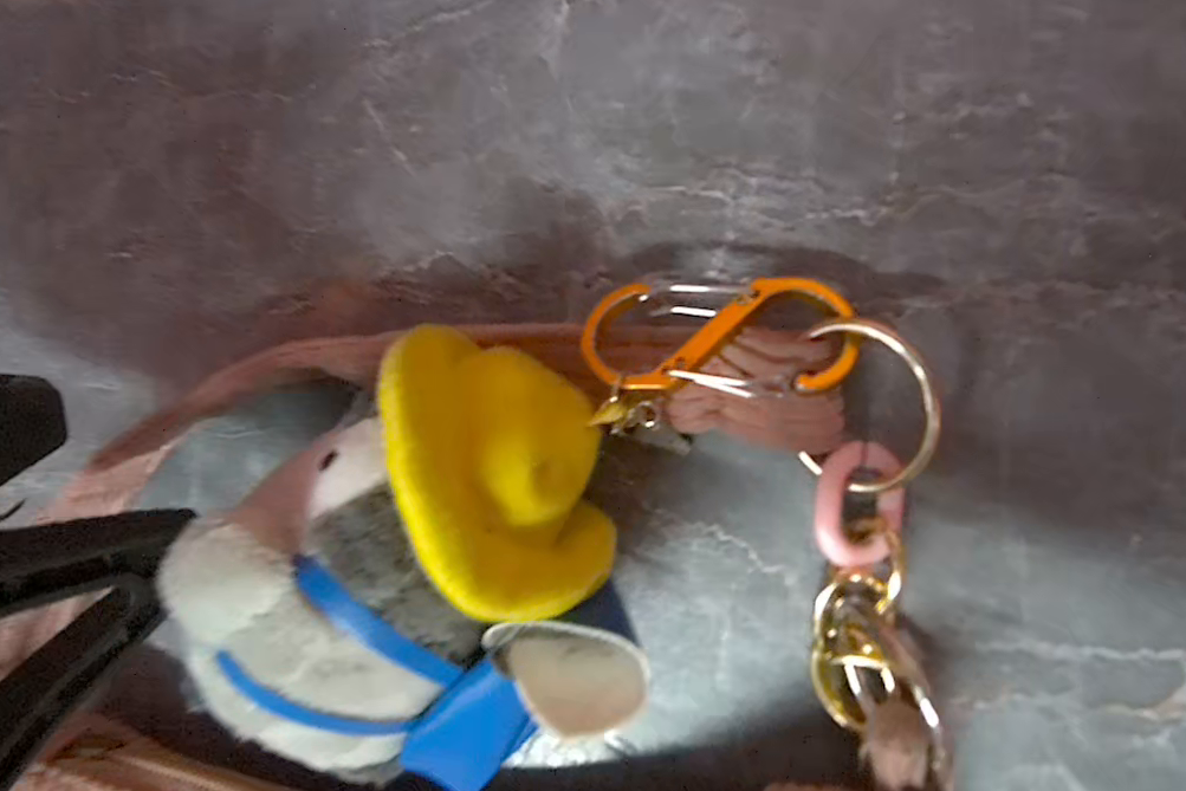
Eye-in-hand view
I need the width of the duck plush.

71 millimeters

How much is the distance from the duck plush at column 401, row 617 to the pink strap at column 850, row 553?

83 millimeters

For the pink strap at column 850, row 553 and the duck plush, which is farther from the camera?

the pink strap

